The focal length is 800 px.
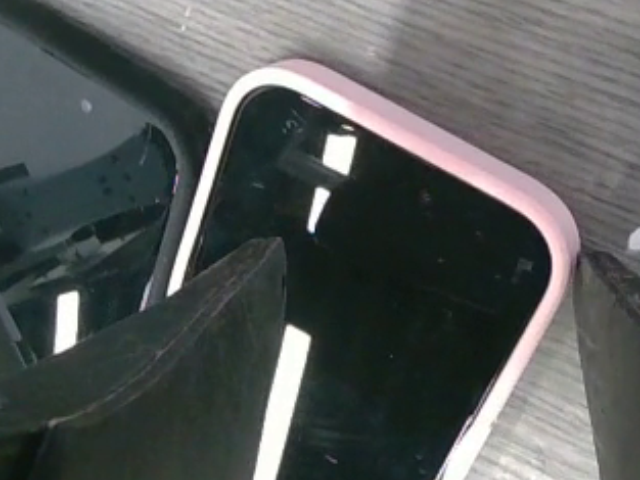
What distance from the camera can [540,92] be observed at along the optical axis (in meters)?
0.139

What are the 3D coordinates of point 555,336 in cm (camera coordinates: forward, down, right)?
(15.6, 1.9, 4.7)

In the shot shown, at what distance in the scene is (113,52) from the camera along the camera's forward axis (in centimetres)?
17.9

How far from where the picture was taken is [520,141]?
0.473ft

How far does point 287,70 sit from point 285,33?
0.034ft

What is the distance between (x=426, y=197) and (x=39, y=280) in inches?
4.13

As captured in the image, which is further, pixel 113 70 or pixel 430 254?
pixel 113 70

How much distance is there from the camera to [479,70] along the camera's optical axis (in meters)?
0.143

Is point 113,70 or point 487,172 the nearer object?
point 487,172

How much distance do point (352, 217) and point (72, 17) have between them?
0.266ft

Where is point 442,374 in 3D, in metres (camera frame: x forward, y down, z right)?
(0.163, 0.027, 0.025)

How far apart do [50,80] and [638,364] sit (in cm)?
13.7

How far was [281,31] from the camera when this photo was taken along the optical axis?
16.0 centimetres

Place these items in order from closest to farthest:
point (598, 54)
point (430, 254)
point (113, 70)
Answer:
point (598, 54)
point (430, 254)
point (113, 70)

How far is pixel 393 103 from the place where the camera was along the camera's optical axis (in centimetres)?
15.3

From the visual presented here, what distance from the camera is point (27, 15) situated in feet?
0.600

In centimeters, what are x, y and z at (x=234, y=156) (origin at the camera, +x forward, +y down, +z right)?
(16.4, -1.7, -1.7)

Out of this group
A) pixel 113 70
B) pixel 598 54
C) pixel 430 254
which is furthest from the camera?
pixel 113 70

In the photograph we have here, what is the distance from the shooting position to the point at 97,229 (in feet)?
0.626

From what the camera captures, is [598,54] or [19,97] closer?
[598,54]

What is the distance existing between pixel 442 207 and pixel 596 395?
44mm

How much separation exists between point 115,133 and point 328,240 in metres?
0.052

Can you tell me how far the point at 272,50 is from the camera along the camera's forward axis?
0.534ft
